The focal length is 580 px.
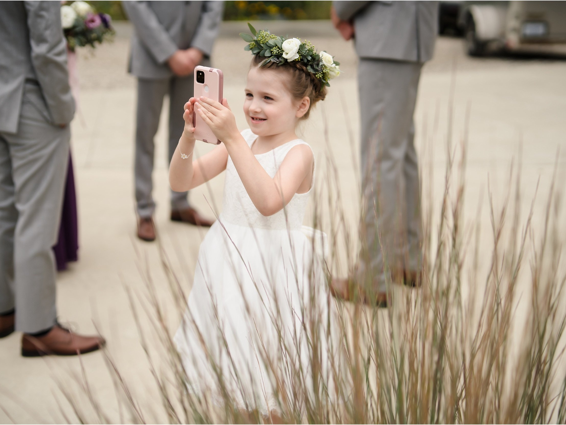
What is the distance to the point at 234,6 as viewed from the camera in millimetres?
12623

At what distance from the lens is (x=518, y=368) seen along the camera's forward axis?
1.10 m

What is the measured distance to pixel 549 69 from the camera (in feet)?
27.7

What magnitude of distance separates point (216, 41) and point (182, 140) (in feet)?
35.0

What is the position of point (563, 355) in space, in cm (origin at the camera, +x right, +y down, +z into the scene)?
(117, 60, 242)

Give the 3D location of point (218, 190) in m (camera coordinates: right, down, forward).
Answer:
(-0.47, -0.16, 4.29)

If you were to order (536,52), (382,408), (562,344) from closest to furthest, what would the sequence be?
(382,408)
(562,344)
(536,52)

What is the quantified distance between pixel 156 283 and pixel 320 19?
37.2 ft

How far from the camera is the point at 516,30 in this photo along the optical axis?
8.61 m

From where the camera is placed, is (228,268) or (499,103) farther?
(499,103)

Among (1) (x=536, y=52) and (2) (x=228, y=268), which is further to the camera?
(1) (x=536, y=52)

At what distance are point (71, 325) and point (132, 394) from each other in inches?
25.3

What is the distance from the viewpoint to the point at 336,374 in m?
1.04

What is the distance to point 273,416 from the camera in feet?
5.16

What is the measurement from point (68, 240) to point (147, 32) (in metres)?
1.22

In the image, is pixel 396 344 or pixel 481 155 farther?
pixel 481 155

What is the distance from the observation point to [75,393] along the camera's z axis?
212cm

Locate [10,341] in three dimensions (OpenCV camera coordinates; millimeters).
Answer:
(-1153, 545, 2453)

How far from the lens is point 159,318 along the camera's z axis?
103 cm

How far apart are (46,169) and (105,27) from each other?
3.54 feet

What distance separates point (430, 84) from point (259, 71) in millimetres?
6695

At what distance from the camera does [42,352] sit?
231 centimetres

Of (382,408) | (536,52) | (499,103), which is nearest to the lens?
(382,408)
